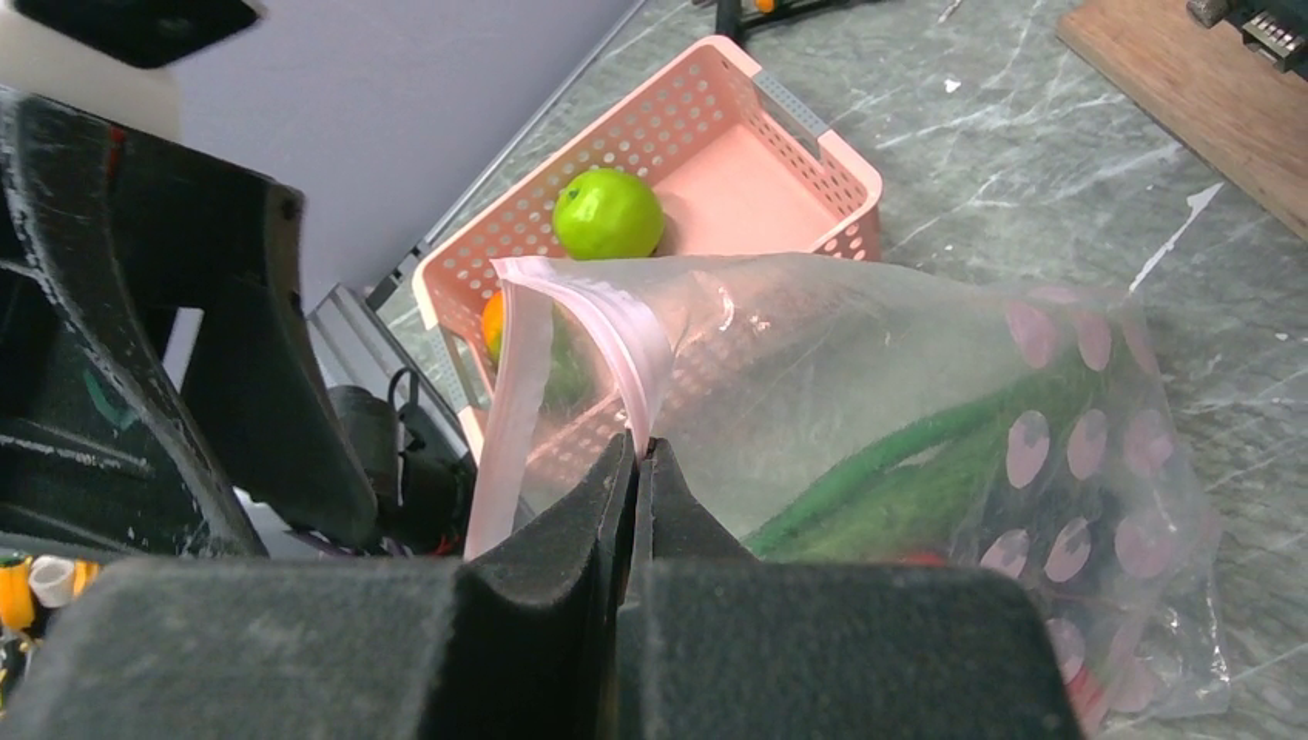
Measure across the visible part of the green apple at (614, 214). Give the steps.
True span ≈ 7.9 cm
Opposite edges: (554, 214), (662, 214)
Span in pixels = 662 - 554 = 108 px
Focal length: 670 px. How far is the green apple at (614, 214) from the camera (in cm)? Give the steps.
Distance = focal length × true span / span in pixels = 670 × 7.9 / 108 = 49.0 cm
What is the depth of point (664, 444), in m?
0.135
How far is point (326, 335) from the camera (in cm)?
66.5
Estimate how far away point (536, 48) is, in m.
0.679
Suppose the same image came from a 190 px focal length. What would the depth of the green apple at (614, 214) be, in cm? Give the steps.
Distance = focal length × true span / span in pixels = 190 × 7.9 / 108 = 13.9 cm
